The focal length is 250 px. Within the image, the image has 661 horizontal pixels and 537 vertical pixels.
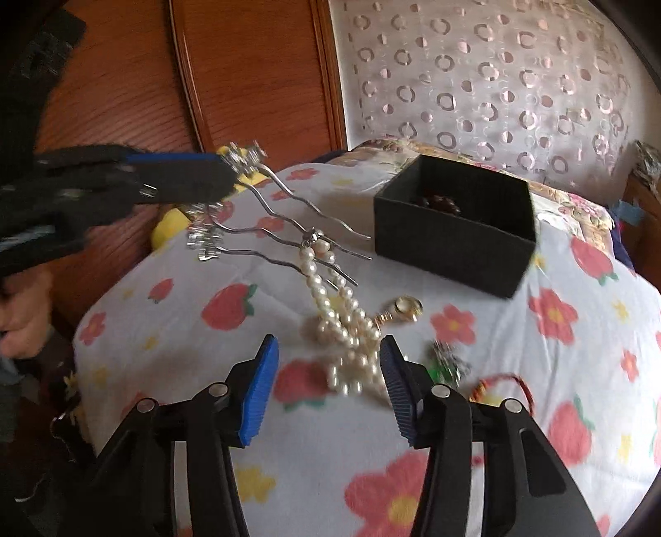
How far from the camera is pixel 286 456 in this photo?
4.48 inches

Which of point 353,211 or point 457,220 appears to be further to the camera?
point 353,211

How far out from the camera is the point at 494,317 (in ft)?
0.52

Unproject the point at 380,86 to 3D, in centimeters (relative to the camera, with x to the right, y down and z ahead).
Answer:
(41.0, -155.0, 160.2)

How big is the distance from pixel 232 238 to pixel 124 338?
16.5 centimetres

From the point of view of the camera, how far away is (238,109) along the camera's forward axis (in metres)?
0.72

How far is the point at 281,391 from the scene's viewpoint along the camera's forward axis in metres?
0.14

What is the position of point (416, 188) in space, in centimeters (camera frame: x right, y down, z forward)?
(9.4, -9.8, 25.4)

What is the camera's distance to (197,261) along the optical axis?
0.837 feet

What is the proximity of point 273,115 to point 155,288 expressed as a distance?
908mm

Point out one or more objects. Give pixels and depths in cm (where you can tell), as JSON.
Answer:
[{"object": "pearl necklace", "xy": [347, 331]}, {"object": "red cord bracelet", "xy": [504, 384]}, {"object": "silver hairpins", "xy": [243, 161], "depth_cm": 10.1}, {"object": "green charm", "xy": [448, 364], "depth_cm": 14.0}, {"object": "gold ring", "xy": [407, 308]}, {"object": "black box", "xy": [455, 231], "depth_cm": 16.1}]

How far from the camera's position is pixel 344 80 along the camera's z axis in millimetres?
1712

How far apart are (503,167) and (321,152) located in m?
1.42

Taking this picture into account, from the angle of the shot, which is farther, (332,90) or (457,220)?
(332,90)

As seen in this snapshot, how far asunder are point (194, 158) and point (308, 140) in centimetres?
114.3

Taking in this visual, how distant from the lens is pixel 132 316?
0.20 metres

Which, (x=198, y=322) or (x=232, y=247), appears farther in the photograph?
(x=232, y=247)

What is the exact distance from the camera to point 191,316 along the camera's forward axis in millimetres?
197
